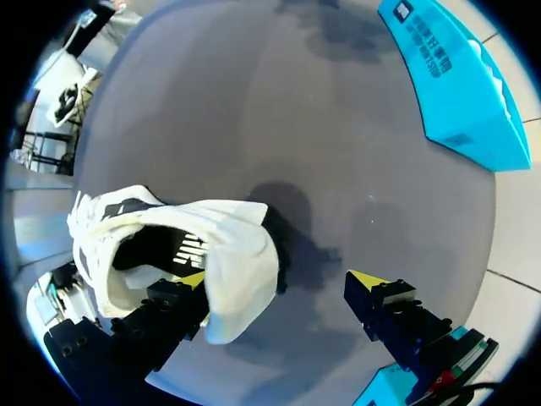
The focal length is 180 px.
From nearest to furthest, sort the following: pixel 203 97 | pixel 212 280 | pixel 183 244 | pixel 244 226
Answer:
pixel 212 280 → pixel 244 226 → pixel 183 244 → pixel 203 97

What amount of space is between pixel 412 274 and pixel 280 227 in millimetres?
195

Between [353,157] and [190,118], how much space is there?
189 millimetres

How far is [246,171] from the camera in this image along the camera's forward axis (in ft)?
0.57

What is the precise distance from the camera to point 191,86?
165 mm

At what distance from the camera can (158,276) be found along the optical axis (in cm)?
13.0

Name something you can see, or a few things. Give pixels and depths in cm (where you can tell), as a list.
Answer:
- white shoe (170,245): 13.7 cm
- blue box (461,85)

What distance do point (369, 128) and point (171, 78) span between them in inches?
10.72

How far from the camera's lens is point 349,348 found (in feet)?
0.62

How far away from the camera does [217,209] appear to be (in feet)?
0.49

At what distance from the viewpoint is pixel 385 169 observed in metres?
0.17

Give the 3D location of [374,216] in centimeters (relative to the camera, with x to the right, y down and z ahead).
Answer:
(10.2, 1.0, 17.7)

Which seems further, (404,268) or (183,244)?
(404,268)

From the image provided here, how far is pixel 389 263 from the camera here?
181 millimetres

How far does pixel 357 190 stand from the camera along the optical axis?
0.18 meters

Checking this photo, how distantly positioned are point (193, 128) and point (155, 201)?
0.09m

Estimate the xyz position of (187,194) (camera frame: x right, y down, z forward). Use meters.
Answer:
(-0.102, -0.014, 0.172)

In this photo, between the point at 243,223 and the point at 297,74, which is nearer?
the point at 243,223
